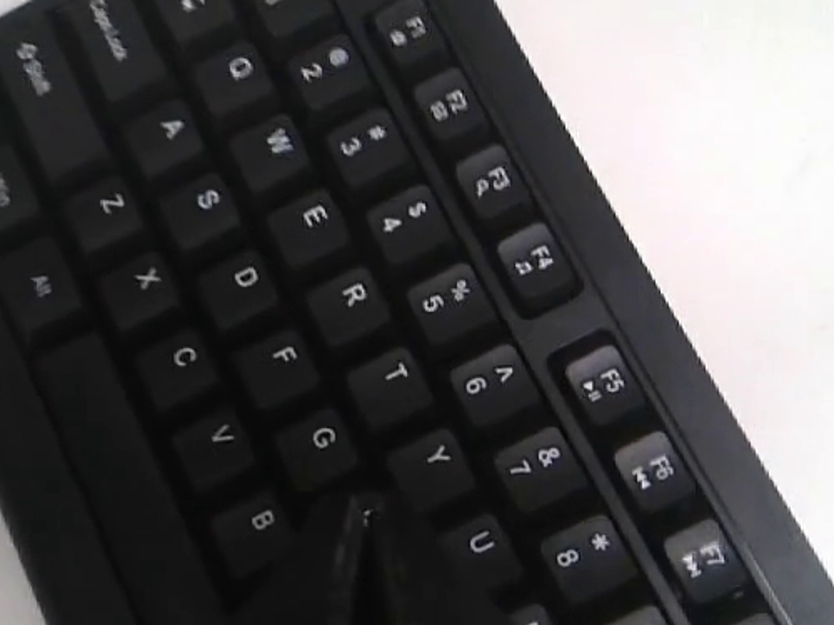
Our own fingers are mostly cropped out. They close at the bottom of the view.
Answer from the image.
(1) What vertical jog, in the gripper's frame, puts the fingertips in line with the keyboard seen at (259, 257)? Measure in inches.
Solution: 1.4 in up.
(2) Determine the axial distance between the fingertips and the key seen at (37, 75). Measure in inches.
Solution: About 3.7 in.
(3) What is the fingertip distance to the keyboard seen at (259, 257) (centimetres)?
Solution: About 8.0 cm.
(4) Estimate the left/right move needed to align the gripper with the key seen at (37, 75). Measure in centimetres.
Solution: 7.0 cm left.
